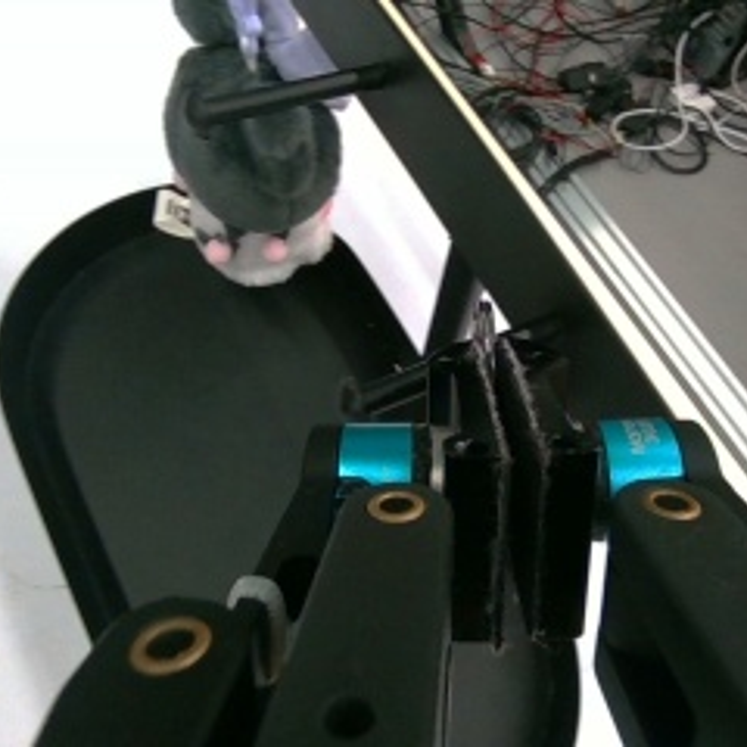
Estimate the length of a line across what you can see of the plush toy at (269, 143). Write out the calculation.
Physical size ~ 5.4 cm
Endpoints: (169, 143), (340, 143)
Apparent size = 340 - 169 = 171 px
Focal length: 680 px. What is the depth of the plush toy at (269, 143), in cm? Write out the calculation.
Distance from the camera = focal length * physical size / apparent size = 680 * 5.4 / 171 = 21.5 cm
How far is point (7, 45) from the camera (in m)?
0.359
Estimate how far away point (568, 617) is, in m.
0.086
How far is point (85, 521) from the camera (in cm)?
26.3
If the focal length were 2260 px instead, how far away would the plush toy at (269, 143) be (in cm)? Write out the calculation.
Distance from the camera = focal length * physical size / apparent size = 2260 * 5.4 / 171 = 71.4 cm
